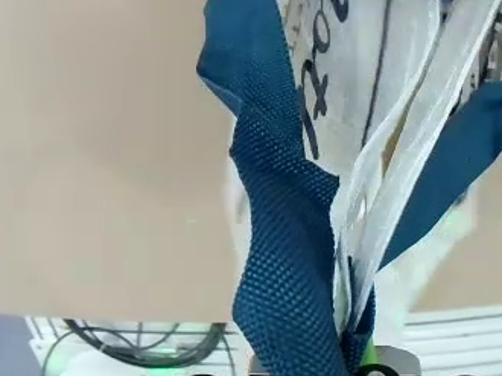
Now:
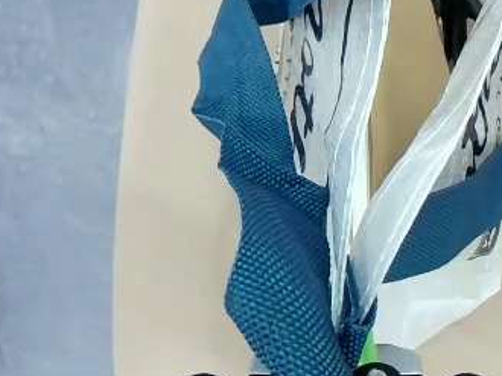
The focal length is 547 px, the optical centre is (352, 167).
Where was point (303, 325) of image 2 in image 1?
on the gripper
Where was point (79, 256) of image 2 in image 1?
out of view
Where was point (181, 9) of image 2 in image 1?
out of view
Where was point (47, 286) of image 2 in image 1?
out of view
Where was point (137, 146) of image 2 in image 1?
out of view
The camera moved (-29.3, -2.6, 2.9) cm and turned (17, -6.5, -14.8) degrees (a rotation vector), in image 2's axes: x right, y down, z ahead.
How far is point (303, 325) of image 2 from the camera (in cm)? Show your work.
In image 1: it moves with the camera, so can't triangulate
Depth by eye ≈ 10.1 cm
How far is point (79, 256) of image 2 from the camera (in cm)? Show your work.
In image 1: out of view, so can't triangulate
Depth by eye ≈ 147.6 cm
